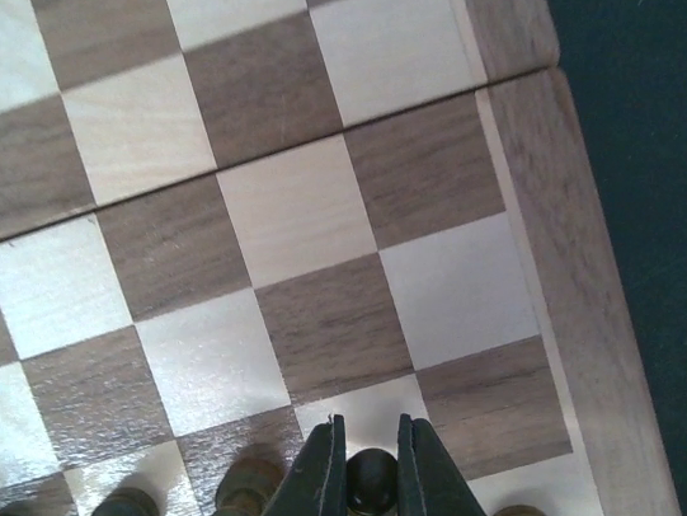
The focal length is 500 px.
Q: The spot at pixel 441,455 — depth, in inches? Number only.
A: 2.9
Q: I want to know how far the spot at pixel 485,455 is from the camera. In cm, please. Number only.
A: 11.6
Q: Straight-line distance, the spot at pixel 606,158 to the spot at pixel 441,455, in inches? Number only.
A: 4.0
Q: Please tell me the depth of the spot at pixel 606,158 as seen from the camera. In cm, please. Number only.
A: 13.5
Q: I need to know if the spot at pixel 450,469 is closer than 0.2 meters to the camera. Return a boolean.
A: True
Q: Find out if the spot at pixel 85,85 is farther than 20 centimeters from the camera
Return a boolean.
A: False
